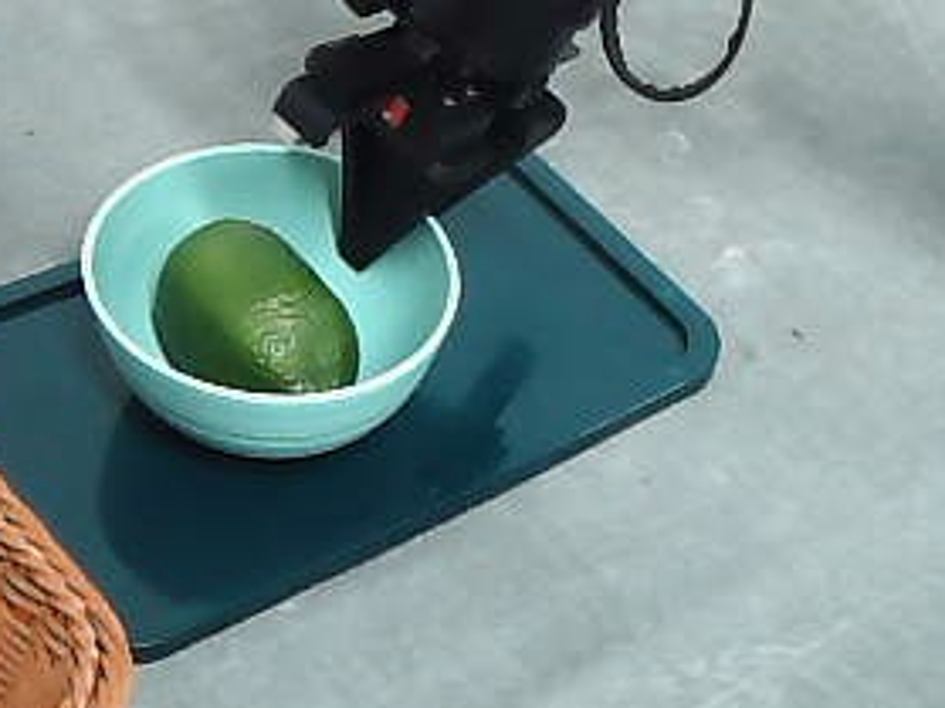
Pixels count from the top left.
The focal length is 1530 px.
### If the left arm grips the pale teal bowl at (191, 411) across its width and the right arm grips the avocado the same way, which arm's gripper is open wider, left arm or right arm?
left arm

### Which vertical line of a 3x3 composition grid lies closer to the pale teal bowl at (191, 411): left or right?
left

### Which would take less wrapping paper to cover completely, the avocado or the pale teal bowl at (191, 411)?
the avocado

